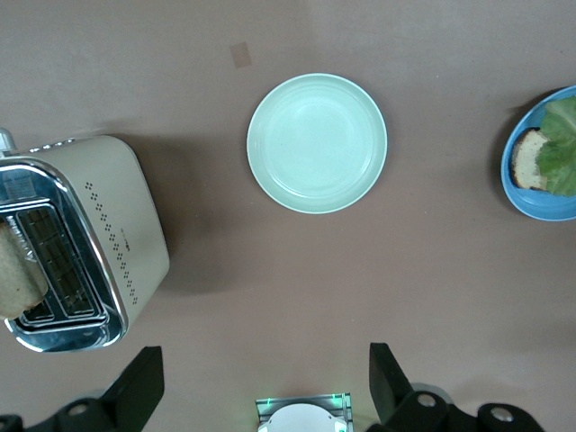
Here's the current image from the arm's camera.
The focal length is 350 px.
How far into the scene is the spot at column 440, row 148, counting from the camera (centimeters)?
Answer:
51.7 centimeters
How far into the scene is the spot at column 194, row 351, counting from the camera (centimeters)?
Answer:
67.3 centimeters
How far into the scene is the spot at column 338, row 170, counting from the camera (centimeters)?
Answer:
52.4 centimeters
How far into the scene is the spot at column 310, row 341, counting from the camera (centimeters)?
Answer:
65.7 centimeters
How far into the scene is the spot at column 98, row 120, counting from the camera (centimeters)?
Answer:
51.1 centimeters
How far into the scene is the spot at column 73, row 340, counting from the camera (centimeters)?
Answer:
44.0 centimeters
